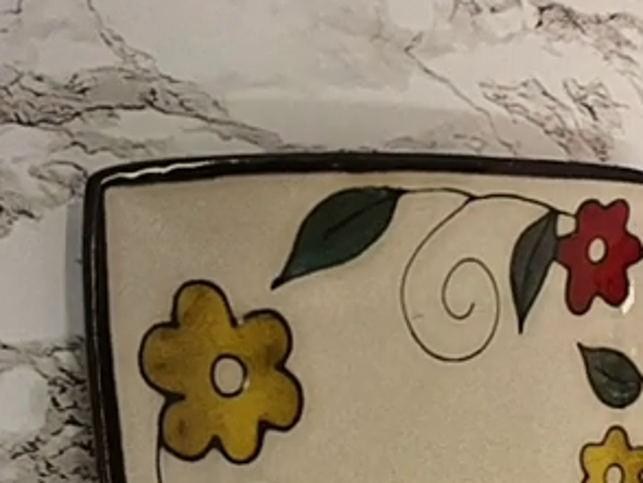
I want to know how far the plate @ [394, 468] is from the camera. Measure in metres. Around 0.211m
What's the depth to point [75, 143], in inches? Around 7.9in
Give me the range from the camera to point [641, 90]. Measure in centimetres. Around 29.4cm
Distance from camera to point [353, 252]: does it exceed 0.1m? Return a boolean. True
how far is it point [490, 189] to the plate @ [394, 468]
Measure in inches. Around 3.6in
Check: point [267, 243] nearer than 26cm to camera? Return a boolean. True
